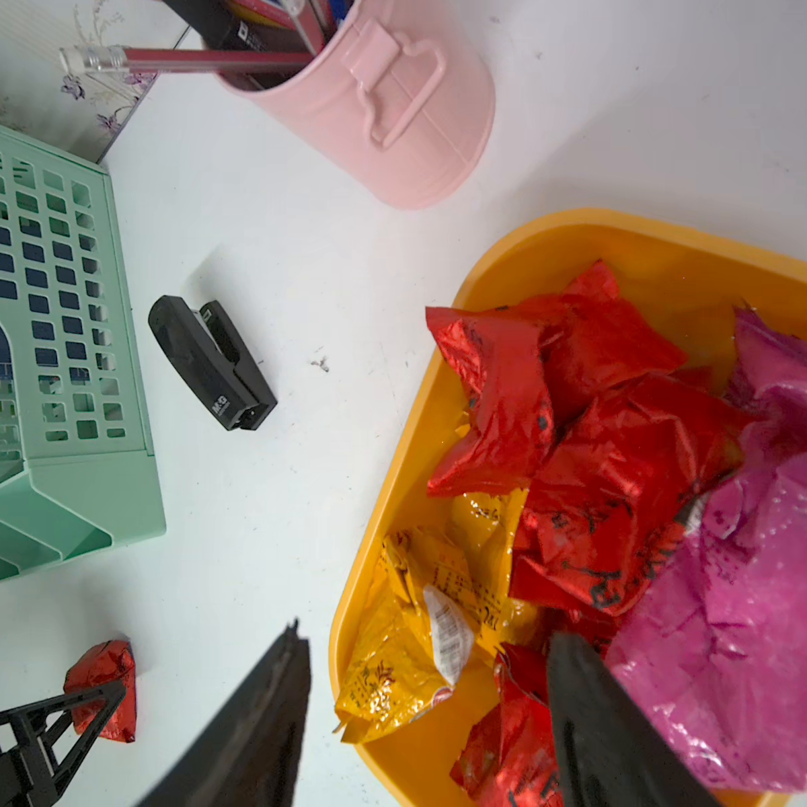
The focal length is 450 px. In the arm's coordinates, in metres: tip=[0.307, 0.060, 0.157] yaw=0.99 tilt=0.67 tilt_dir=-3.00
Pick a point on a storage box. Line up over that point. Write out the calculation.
Storage box: at (665, 245)
Spot straight below the gripper: (559, 515)
Error right in the picture ~ 0.047 m
Error up in the picture ~ 0.102 m
Picture right, in the arm's axes = (cos(yaw), sin(yaw)) = (cos(0.99), sin(0.99)) = (0.549, 0.836)
Picture up, in the arm's axes = (-sin(yaw), cos(yaw)) = (-0.836, 0.549)
Move = error right * picture right + error up * picture up = 0.047 * (0.549, 0.836) + 0.102 * (-0.836, 0.549) = (-0.059, 0.095) m
Target = tip + move = (0.307, 0.060) + (-0.059, 0.095) = (0.248, 0.155) m
Distance to move = sqrt((-0.059)**2 + 0.095**2) = 0.112 m
Lined up to begin with (within 0.02 m)? 0.112 >= 0.02, so no
